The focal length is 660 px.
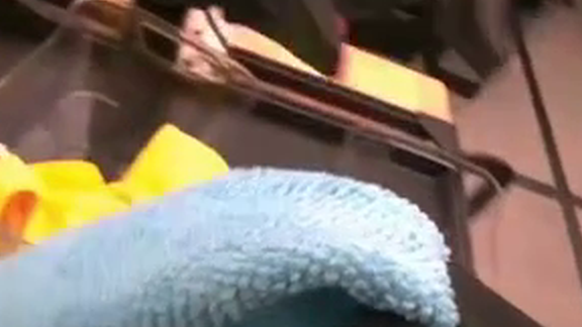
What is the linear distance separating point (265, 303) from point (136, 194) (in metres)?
0.444

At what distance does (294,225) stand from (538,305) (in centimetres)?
203.5

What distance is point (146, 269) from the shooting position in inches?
3.69

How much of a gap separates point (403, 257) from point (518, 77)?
2849 mm

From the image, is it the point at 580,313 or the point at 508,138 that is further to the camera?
the point at 508,138

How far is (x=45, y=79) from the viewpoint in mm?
634

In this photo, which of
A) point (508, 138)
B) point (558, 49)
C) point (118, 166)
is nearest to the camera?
point (118, 166)

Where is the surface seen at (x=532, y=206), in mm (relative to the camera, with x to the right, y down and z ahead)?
(849, 152, 2228)

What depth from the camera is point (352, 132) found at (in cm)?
75.2

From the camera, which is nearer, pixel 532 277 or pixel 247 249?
pixel 247 249

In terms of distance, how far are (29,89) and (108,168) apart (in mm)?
103

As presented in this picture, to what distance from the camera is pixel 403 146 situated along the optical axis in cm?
76.2

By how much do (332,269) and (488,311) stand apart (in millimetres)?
21

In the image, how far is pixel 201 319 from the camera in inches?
3.58

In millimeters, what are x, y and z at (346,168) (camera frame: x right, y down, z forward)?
(63, 6, 727)

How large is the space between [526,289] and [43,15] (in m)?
1.701

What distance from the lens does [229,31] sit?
2.508ft

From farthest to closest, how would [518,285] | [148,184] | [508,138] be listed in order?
[508,138], [518,285], [148,184]

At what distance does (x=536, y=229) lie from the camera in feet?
7.082

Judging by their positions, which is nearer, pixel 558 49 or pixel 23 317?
pixel 23 317

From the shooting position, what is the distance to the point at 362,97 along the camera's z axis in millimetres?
787

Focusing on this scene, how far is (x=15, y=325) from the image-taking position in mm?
102

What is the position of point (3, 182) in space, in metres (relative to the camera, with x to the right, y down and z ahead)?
(-0.182, 0.013, 0.440)
